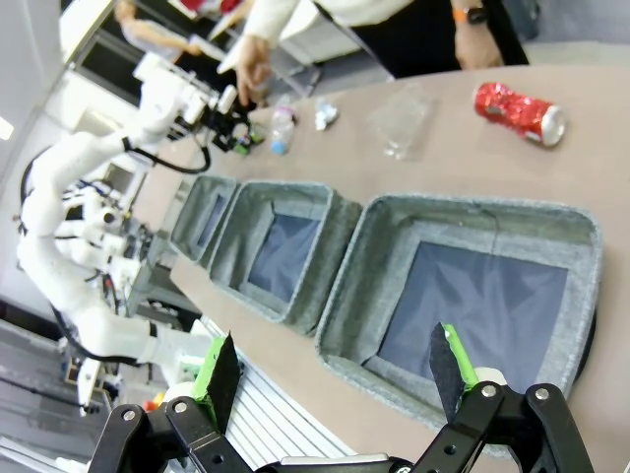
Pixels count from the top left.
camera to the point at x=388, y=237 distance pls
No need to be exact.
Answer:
Roughly 48 centimetres
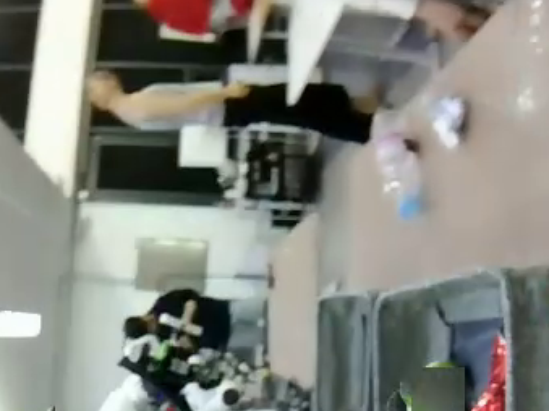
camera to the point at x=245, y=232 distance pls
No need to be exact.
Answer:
Roughly 593 centimetres
